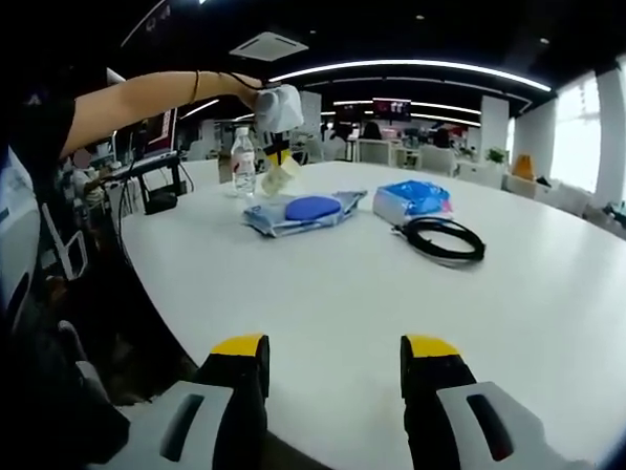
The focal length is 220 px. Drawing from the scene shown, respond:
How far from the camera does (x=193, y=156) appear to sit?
256.7cm

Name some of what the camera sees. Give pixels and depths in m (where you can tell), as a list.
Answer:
- ceiling air vent (268, 45)
- white table (321, 287): 0.222 m

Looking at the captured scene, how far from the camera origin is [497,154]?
8.280ft

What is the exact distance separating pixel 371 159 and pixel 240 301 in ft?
9.141

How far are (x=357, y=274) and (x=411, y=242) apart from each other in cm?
10.8

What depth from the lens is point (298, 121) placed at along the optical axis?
1.070ft

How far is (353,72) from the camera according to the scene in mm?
4639

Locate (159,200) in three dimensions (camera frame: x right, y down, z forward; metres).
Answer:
(-0.426, -0.096, 0.504)

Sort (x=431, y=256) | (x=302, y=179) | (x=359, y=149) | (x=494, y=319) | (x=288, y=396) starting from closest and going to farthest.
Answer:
(x=288, y=396), (x=494, y=319), (x=431, y=256), (x=302, y=179), (x=359, y=149)

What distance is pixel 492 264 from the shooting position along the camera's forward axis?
9.34 inches

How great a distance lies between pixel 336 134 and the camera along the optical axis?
127.06 inches

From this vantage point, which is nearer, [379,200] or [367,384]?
[367,384]

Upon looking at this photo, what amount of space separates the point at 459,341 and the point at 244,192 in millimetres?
545

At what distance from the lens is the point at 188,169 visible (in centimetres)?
199.9

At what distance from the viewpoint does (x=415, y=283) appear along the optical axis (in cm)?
21.9

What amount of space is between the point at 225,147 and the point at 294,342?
6472mm

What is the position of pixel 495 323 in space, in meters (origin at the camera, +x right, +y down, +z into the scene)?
(0.173, 0.085, 0.146)

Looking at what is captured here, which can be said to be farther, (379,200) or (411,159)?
(411,159)
